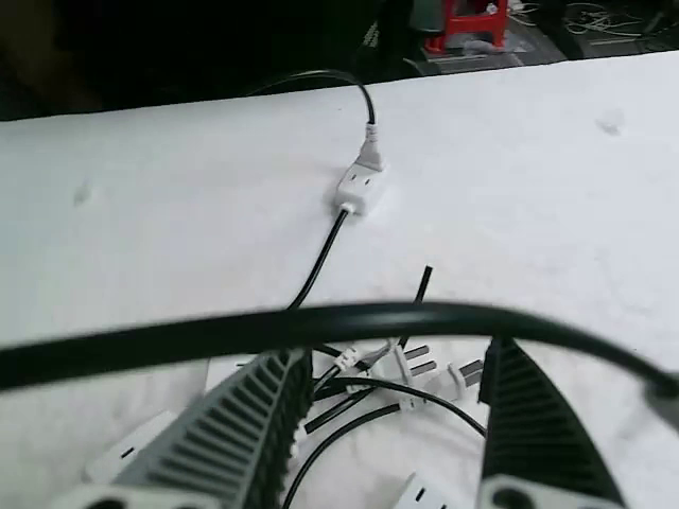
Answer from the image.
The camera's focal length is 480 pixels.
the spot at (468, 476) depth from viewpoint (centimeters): 24
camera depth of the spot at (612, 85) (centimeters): 41
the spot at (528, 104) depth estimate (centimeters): 39
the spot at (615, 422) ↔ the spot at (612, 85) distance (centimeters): 29
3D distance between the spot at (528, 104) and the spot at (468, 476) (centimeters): 29
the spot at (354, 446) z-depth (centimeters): 25
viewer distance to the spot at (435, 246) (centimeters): 32
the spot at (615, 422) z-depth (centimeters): 26
